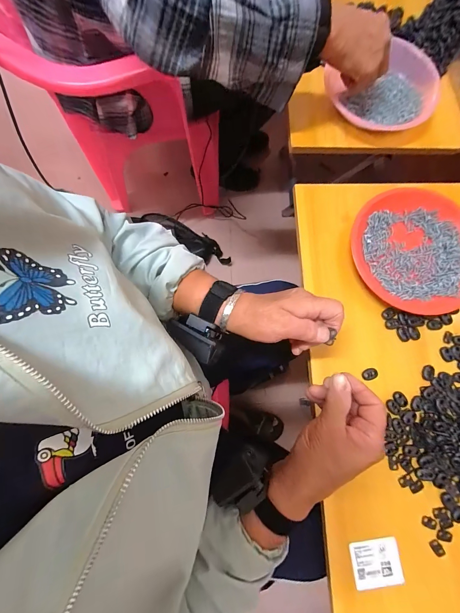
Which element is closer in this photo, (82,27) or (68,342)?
(68,342)

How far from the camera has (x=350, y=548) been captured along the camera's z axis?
0.327 metres

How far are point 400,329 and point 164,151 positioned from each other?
2.944 ft

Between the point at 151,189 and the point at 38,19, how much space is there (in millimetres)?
614

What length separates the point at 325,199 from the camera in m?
0.423

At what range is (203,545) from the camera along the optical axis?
26.0 cm

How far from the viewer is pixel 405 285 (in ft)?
1.280

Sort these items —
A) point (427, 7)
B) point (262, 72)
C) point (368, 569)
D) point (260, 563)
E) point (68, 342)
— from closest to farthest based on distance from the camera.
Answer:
1. point (68, 342)
2. point (260, 563)
3. point (368, 569)
4. point (262, 72)
5. point (427, 7)

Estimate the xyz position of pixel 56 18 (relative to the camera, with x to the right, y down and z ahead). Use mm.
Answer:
(-289, -480, 436)

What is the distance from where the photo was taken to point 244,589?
247mm

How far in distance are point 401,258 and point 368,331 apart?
128 mm

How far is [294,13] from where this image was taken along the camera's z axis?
1.028 ft

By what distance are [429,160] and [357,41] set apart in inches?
16.99

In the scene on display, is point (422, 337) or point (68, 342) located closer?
point (68, 342)

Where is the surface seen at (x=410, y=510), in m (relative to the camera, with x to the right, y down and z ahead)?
(0.230, 0.259, 0.333)

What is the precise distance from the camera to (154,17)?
0.297 m

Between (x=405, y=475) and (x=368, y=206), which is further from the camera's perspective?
(x=368, y=206)

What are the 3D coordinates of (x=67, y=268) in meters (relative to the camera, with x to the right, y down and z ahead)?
(-0.114, -0.026, 0.184)

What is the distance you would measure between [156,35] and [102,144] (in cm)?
53.8

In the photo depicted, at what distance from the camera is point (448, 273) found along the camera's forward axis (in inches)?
15.28

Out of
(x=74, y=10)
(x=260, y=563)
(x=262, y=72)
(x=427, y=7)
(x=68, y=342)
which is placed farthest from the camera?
(x=427, y=7)

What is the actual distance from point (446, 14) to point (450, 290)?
0.549 m

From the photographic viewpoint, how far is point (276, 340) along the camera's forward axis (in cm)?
27.2
